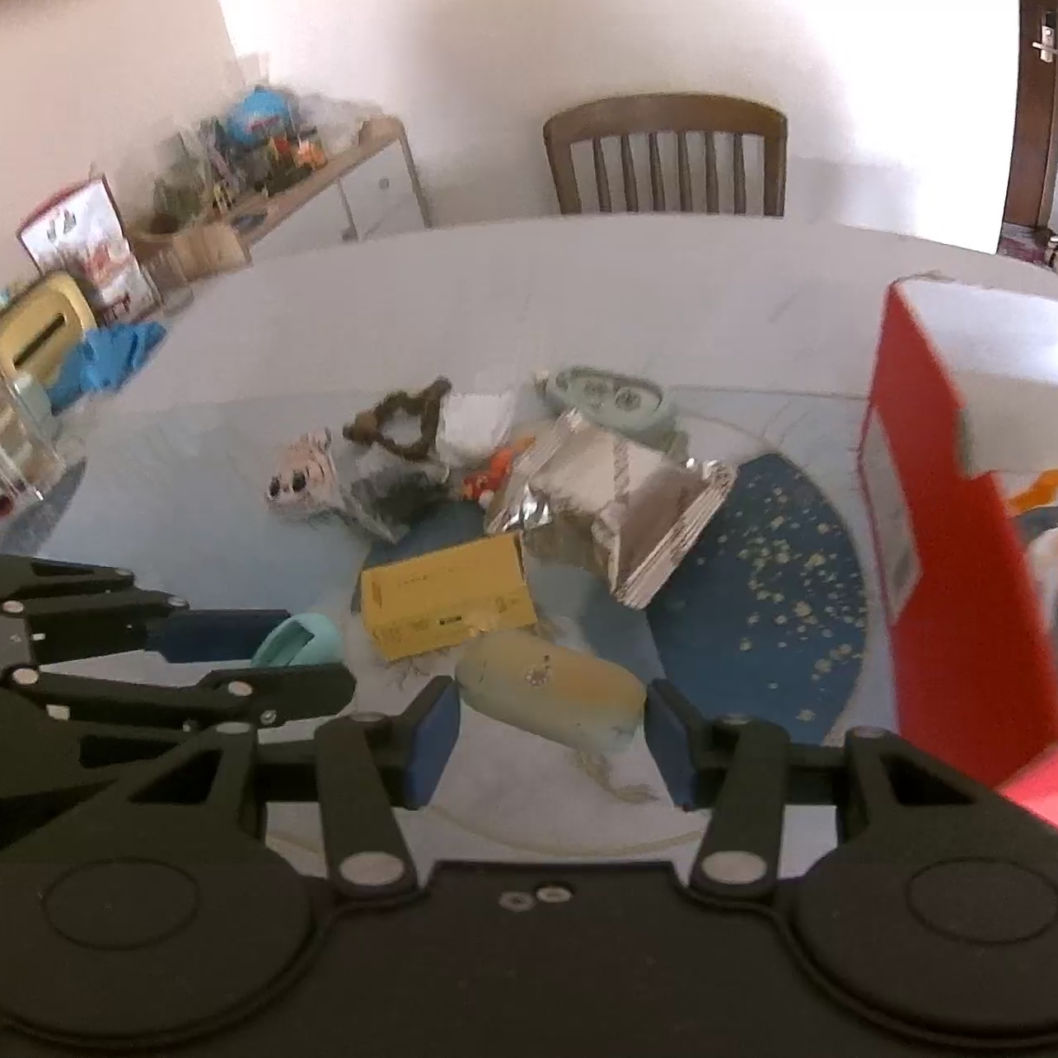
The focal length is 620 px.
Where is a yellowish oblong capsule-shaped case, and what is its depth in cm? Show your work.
Pixel: (550, 694)
Opposite edges: (534, 733), (565, 648)
Size in the image = √((565 - 534)² + (733 - 648)²) = 90 px
Actual size ≈ 2.3 cm
Distance from the camera = focal length · actual size / size in the image = 620 · 2.3 / 90 = 15.8 cm
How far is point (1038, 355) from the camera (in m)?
0.22
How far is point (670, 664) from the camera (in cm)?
25.1
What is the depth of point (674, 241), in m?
0.50
